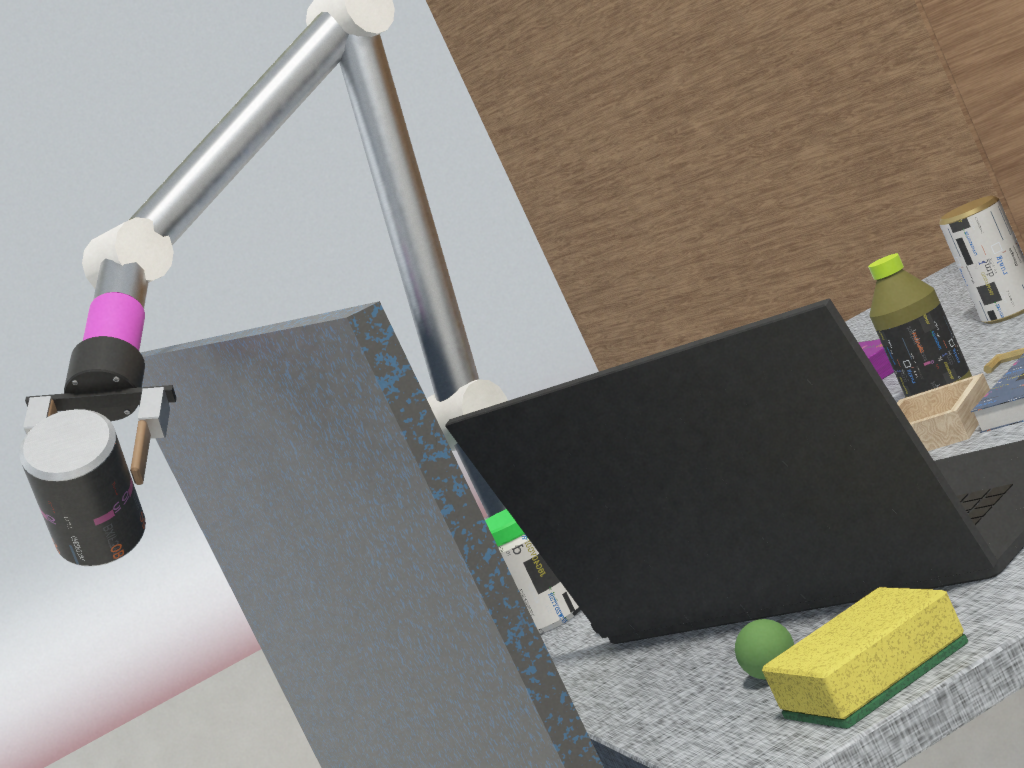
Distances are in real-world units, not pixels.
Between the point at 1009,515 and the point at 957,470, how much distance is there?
0.524ft

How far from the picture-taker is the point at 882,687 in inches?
43.18

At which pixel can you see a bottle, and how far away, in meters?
[914,329], 1.692 meters

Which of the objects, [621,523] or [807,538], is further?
[621,523]

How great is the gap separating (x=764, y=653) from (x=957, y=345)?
1.992 ft

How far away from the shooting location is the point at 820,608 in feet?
4.308

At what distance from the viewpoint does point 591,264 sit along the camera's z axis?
651.4 cm

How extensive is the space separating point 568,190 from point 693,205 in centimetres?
62.3

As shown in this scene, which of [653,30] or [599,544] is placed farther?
[653,30]

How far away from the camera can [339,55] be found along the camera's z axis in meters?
1.687

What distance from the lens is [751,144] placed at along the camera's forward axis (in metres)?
5.619

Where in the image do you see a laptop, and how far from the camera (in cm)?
(741,482), 127.3 cm

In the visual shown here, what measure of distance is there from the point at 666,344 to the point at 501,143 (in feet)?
3.139

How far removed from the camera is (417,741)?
1.405 metres

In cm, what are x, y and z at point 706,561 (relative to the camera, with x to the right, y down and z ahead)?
(14.3, 13.0, 134.1)

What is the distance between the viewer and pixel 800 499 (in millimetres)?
1256

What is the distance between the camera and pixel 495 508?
1694mm

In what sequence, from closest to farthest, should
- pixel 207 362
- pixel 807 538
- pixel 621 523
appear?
pixel 807 538 < pixel 621 523 < pixel 207 362

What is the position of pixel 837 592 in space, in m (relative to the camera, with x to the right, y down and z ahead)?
(0.230, 0.148, 1.294)
